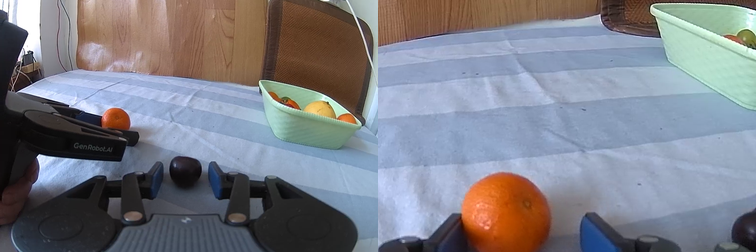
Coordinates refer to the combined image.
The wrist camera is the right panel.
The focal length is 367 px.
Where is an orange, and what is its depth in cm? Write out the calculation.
Position in the image: (505, 217)
Edges: (466, 234), (547, 201)
Size in pixels = sqrt((547 - 466)^2 + (234 - 201)^2) = 87 px
True size ≈ 3.5 cm
Distance from the camera = focal length * true size / size in pixels = 367 * 3.5 / 87 = 14.8 cm
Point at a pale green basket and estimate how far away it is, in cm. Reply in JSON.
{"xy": [741, 79], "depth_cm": 25.4}
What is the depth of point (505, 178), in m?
0.147
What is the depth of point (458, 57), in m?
0.376
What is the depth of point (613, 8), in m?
0.493
